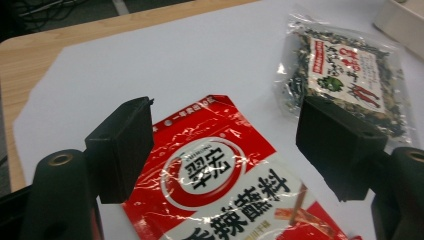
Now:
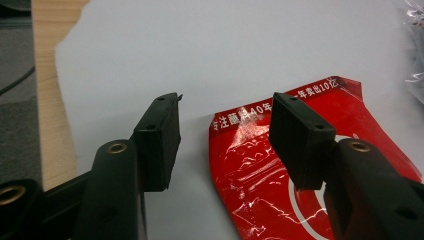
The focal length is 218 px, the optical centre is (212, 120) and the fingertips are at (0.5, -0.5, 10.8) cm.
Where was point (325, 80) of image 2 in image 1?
[204, 99]
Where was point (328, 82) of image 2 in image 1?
[206, 100]
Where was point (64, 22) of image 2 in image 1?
[23, 102]
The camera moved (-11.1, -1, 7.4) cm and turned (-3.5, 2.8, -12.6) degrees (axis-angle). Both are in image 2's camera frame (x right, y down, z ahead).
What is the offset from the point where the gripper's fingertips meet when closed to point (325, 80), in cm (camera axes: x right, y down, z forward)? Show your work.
In image 1: (204, 99)
Lens distortion: small
Without the rotation = (204, 99) rotated by (3.5, -2.8, 12.6) degrees = (200, 83)
Parallax in x = 200 − 325 = -125 px
Pixels from centre = 200 − 212 = -12 px
Depth = (focal length × move right − pixels from centre × move ahead) / parallax = (218 × (-11.1) − (-12) × 7.4) / (-125) = (-2419.8 − (-88.8)) / (-125) = -2331 / (-125) = 18.6 cm
Right of the camera ≈ 9.8 cm
Down from the camera ≈ -3.4 cm
Offset = (right, down, depth) − fingertips = (9.8, -3.4, 18.6) − (0.5, -0.5, 10.8) = (9.3, -2.9, 7.8) cm
Between the fingers? no
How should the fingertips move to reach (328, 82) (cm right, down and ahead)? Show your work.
In image 1: (206, 100)
Lens distortion: small
Without the rotation = (206, 100) rotated by (3.5, -2.8, 12.6) degrees = (201, 85)
Parallax in x = 201 − 328 = -127 px
Pixels from centre = 201 − 212 = -11 px
Depth = (focal length × move right − pixels from centre × move ahead) / parallax = (218 × (-11.1) − (-11) × 7.4) / (-127) = (-2419.8 − (-81.4)) / (-127) = -2338.4 / (-127) = 18.4 cm
Right of the camera = (x − centre x) × depth / focal length = (328 − 212) × 18.4 / 218 = 9.8 cm
Down from the camera = (y − centre y) × depth / focal length = (82 − 120) × 18.4 / 218 = -3.2 cm
Offset = (right, down, depth) − fingertips = (9.8, -3.2, 18.4) − (0.5, -0.5, 10.8) = (9.3, -2.7, 7.6) cm
Between the fingers? no
